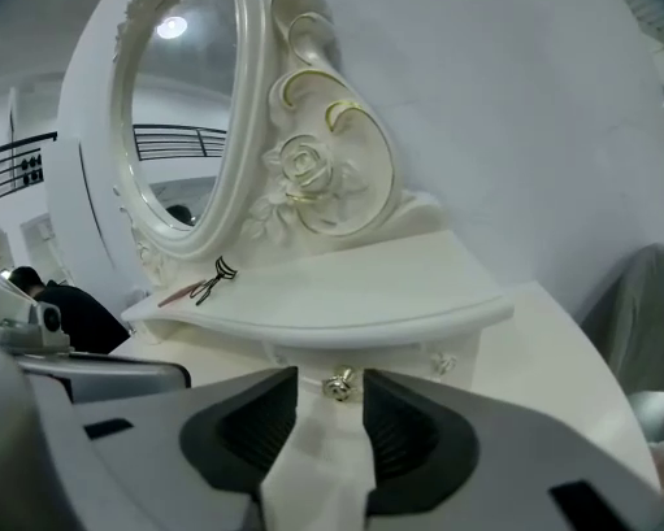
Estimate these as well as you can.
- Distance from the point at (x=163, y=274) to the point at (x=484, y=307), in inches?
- Roughly 23.0 in.
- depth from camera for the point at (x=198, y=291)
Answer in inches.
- Roughly 9.8 in.
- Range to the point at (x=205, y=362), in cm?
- Roughly 23.7 cm.
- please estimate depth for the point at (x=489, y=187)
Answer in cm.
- Roughly 16.8 cm.
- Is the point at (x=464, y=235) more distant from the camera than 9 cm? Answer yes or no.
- Yes.
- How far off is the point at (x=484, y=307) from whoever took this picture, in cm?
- Roughly 7.3 cm.
